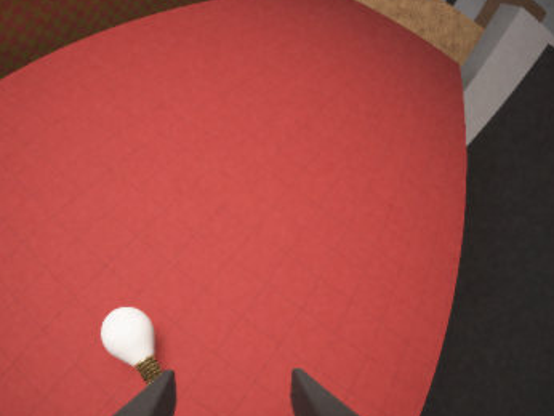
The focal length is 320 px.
> I'm checking: the surface at (274, 228) further than 0.1 m from the camera?
[A] No [B] Yes
B
> Which is at a greater distance from the camera, the surface at (546, 146) or the bulb located at (132, 341)?
[A] the surface at (546, 146) [B] the bulb located at (132, 341)
A
> How far from the camera would you say the surface at (10, 260) is?
[A] 0.194 m [B] 0.338 m
A
> The surface at (281, 90) is how far from the surface at (173, 204)?
[A] 0.269 m [B] 0.125 m
A
> How do the surface at (281, 90) and the surface at (519, 234) compare, which is closer to the camera?
[A] the surface at (281, 90) [B] the surface at (519, 234)
A
